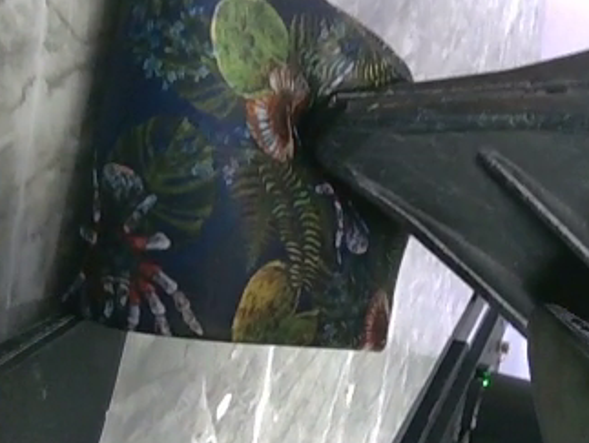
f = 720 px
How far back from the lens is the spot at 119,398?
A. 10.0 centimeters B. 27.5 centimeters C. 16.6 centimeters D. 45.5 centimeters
C.
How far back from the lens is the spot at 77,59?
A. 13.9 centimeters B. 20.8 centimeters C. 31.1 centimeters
A.
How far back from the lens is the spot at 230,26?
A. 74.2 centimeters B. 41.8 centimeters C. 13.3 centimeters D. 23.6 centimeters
C.
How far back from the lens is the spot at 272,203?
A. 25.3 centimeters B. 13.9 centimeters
B.
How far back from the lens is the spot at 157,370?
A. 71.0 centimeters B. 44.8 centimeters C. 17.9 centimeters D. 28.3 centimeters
C.
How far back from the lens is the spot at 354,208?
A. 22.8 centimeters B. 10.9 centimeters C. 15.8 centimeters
C.
